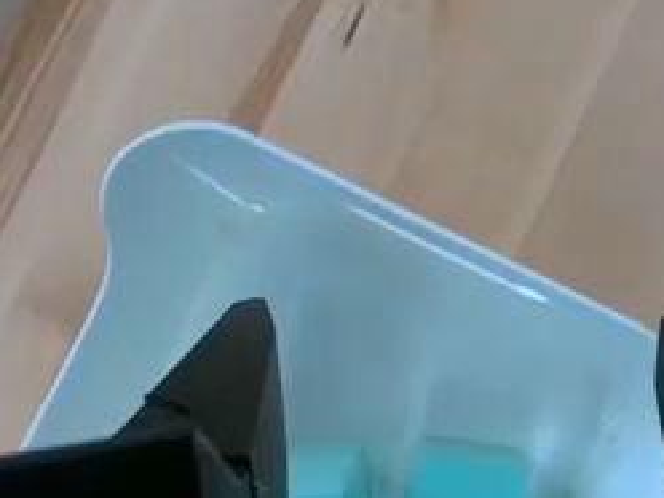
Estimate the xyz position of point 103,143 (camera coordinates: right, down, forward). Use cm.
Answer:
(-6.8, -3.2, 27.6)

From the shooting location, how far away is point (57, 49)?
0.281 metres

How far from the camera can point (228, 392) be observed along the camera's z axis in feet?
0.254

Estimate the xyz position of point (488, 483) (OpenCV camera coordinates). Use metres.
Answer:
(0.042, 0.062, 0.228)

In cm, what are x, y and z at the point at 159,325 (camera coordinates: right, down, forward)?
(-4.8, 2.2, 26.3)

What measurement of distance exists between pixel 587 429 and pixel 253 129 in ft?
0.435

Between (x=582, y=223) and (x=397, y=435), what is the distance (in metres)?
0.081

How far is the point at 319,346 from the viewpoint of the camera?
0.847 feet

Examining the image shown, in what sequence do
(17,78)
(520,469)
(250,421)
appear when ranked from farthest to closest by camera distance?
1. (17,78)
2. (520,469)
3. (250,421)

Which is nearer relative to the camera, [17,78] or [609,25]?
[609,25]

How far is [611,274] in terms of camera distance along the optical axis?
0.800 ft

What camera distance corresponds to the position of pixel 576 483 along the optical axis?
0.242 meters

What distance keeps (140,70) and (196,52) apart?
0.018m

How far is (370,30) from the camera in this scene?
0.262 metres

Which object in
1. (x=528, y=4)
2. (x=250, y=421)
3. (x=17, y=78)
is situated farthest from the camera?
(x=17, y=78)

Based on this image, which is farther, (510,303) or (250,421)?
(510,303)

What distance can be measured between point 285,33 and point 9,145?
91mm

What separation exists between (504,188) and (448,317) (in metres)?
0.041

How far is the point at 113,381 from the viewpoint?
250 millimetres

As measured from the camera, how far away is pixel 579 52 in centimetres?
25.0

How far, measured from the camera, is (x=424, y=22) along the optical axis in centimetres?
25.9

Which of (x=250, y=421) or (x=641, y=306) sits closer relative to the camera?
(x=250, y=421)

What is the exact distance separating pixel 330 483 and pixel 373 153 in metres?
0.095
